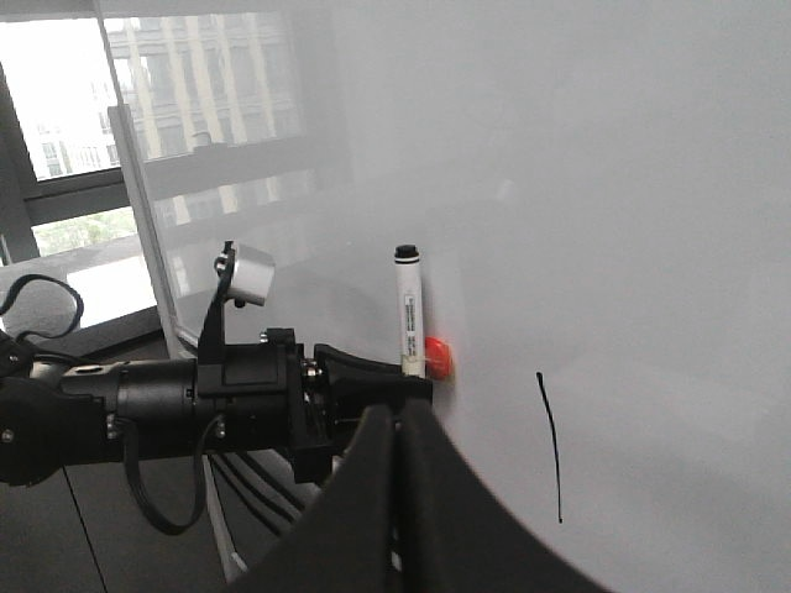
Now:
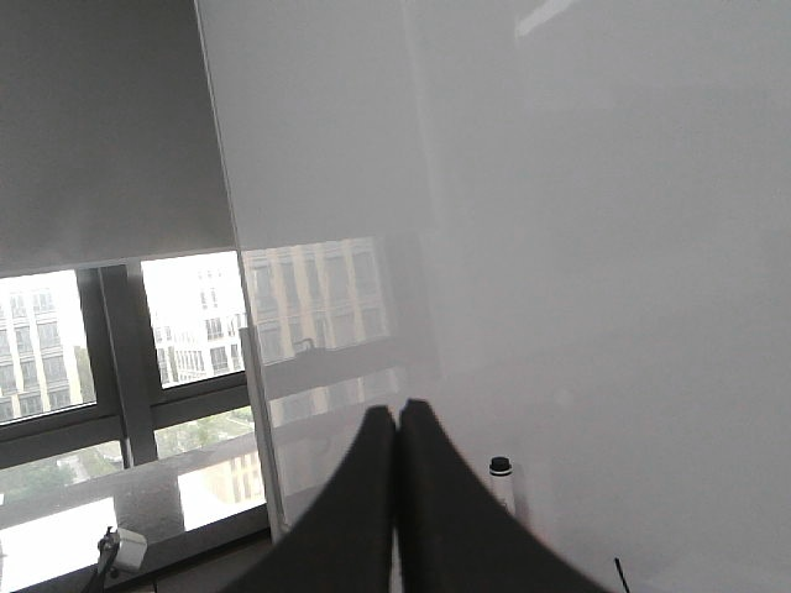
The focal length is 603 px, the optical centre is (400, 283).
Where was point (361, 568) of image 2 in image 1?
on the gripper
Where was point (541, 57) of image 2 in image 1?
out of view
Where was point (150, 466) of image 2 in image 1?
[28, 264]
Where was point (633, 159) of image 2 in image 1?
out of view
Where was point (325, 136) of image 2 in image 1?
out of view
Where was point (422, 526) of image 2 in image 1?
on the gripper
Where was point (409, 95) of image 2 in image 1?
out of view
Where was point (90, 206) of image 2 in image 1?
out of view
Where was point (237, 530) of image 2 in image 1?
[128, 332]
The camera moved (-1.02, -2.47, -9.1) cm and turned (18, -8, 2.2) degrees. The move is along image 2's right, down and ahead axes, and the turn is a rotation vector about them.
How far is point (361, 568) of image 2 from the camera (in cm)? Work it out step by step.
Match in image 1: it moves with the camera, so can't triangulate
Depth by eye ≈ 6.4 cm
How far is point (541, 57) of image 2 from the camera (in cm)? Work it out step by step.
Match in image 1: out of view, so can't triangulate
Depth by eye ≈ 37.6 cm
